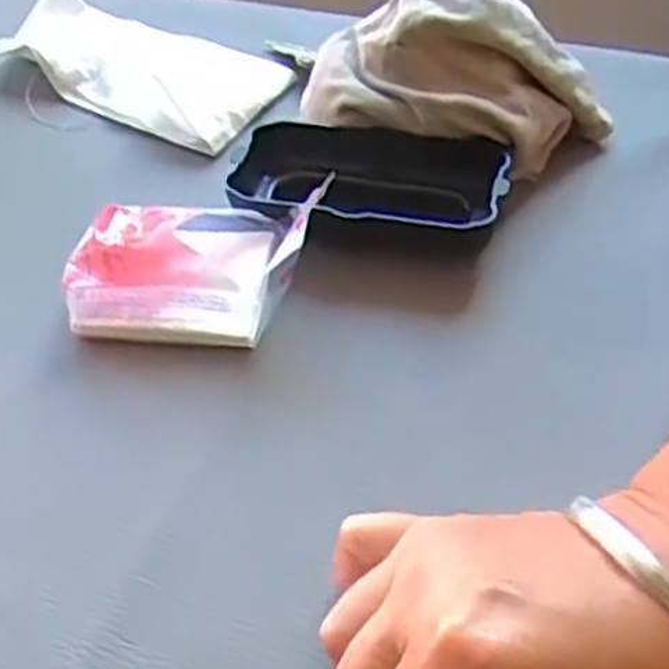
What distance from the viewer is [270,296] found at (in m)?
0.357

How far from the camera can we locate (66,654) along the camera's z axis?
284mm

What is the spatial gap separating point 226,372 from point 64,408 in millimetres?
62

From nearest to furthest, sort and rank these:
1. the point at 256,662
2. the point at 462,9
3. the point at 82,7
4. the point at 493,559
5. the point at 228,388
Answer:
1. the point at 493,559
2. the point at 256,662
3. the point at 228,388
4. the point at 462,9
5. the point at 82,7

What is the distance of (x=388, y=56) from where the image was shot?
0.387m

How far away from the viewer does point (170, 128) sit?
439 millimetres

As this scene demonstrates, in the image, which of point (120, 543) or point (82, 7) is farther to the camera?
point (82, 7)

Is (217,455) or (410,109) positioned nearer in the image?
(217,455)

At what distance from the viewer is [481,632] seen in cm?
20.5

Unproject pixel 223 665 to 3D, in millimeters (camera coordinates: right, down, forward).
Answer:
(-34, 100, 279)

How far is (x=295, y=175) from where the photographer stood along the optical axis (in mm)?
410

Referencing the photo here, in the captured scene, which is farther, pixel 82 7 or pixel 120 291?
pixel 82 7

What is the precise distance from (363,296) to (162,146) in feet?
0.456

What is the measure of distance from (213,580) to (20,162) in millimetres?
248

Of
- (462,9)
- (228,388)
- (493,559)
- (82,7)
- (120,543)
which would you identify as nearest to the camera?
(493,559)

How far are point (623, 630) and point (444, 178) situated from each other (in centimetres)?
22.9

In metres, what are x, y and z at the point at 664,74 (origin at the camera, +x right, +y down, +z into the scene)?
(0.159, -0.125, 0.448)

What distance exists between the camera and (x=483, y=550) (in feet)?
0.757

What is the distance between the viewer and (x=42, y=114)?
46.6 centimetres

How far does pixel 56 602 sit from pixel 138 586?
0.026 meters

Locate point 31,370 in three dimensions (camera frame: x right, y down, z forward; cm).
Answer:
(-11.7, 1.4, 36.0)

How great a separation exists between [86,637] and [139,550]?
0.106 feet

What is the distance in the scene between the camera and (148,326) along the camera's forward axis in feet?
1.171
